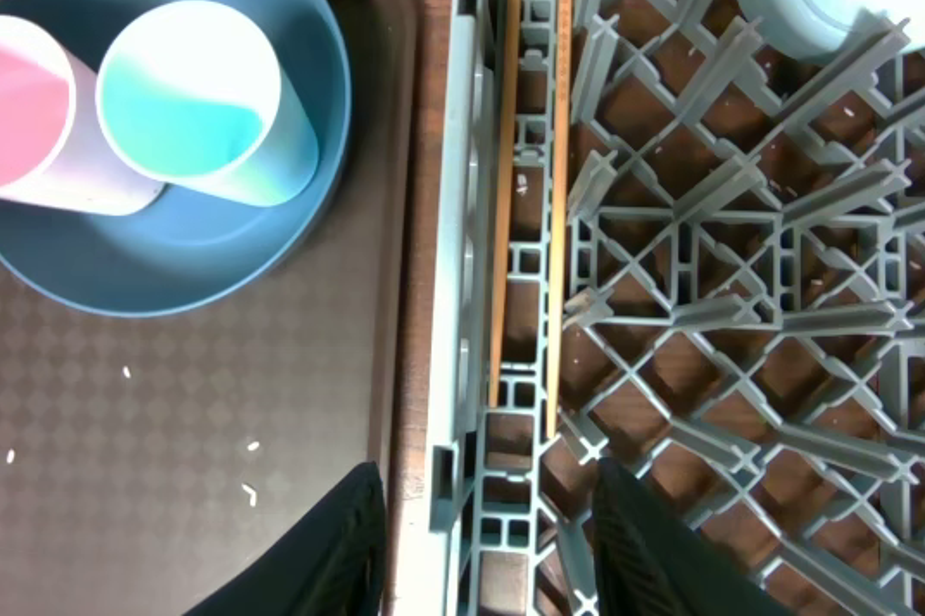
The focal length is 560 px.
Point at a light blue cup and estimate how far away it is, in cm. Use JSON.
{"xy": [206, 125], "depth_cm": 28.2}
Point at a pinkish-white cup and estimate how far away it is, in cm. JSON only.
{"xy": [44, 161], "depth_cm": 22.5}
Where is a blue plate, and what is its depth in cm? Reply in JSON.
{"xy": [152, 263], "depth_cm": 30.5}
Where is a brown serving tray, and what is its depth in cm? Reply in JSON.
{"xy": [109, 527], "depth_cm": 30.0}
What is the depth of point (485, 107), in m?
0.243
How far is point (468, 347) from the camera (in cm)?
22.9
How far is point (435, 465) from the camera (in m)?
0.199
